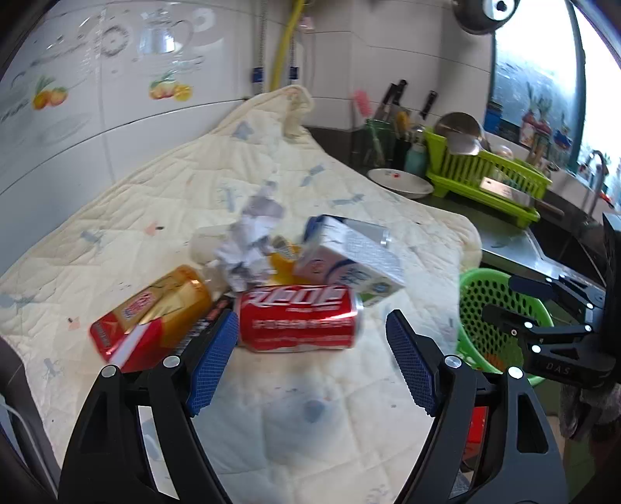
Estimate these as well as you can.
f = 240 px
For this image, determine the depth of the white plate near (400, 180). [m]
0.647 m
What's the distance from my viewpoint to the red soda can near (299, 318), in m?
0.196 m
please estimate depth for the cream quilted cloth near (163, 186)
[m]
0.350 m
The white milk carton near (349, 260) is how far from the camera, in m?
0.224 m
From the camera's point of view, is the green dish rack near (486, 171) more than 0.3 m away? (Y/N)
Y
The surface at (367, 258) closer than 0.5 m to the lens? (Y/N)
Y
